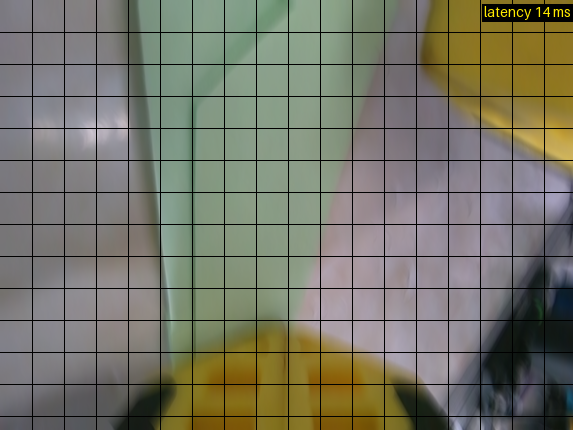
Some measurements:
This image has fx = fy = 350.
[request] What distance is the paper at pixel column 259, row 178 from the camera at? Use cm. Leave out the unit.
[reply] 7.9
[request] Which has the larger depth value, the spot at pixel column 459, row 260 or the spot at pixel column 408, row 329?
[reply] spot at pixel column 459, row 260
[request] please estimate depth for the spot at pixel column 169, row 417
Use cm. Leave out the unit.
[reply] 5.4
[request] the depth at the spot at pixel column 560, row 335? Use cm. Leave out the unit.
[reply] 30.4
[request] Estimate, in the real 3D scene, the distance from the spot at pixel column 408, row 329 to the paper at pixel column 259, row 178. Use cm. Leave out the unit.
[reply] 11.8
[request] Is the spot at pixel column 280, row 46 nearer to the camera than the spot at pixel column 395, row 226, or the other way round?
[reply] spot at pixel column 280, row 46
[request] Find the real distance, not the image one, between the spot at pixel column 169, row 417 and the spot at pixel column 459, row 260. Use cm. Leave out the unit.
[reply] 18.4
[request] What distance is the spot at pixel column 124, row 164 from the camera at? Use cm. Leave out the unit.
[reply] 6.2
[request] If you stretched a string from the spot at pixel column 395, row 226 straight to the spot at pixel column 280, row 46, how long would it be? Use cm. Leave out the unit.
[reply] 8.4
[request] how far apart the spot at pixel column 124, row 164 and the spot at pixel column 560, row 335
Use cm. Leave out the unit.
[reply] 38.0
